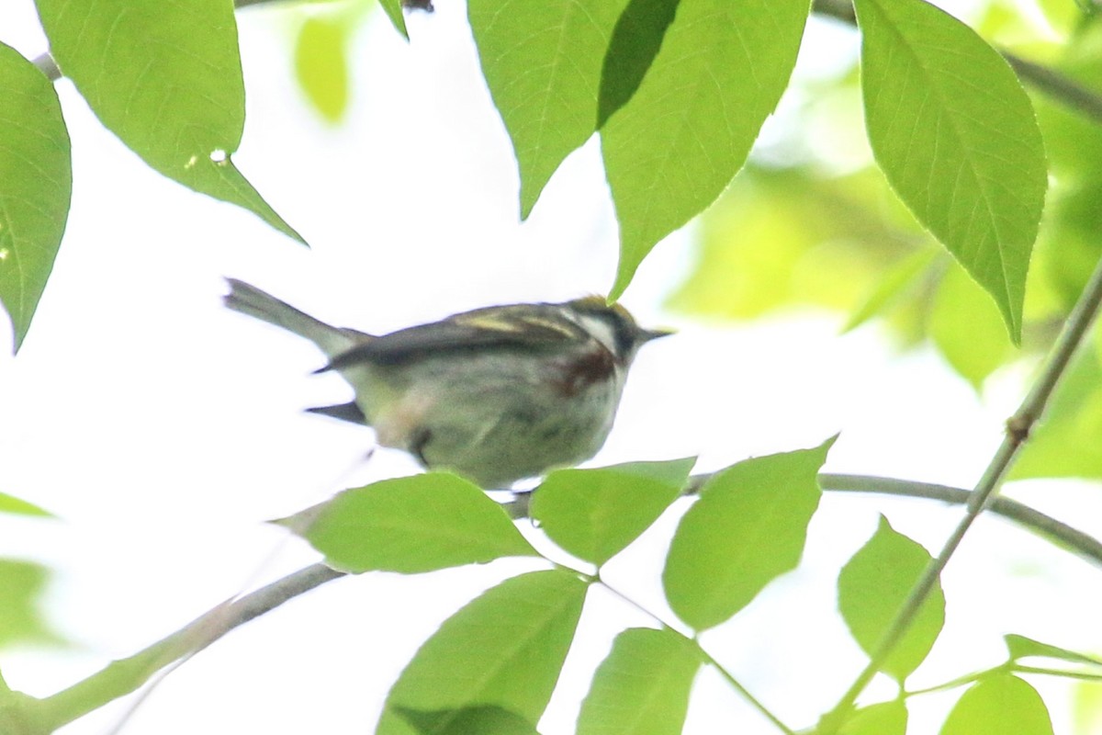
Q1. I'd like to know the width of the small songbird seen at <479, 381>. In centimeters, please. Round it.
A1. Maybe 4 centimeters.

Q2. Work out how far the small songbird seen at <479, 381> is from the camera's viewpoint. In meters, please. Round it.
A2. Maybe 0.46 meters.

